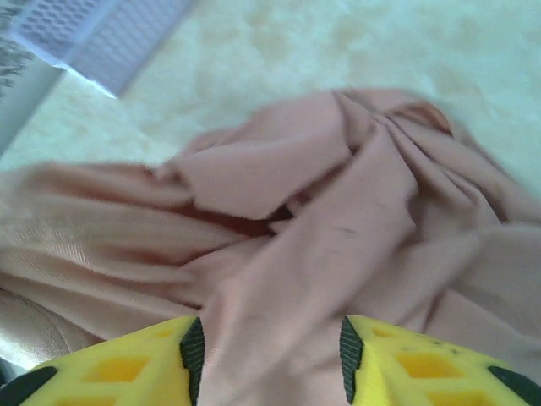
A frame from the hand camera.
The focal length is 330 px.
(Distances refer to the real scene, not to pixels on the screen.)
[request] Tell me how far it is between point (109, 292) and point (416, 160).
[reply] 8.5 inches.
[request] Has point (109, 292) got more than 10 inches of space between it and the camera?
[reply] No.
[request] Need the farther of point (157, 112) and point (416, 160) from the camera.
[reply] Point (157, 112).
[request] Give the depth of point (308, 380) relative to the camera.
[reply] 8.1 inches.
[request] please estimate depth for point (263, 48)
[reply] 15.5 inches.
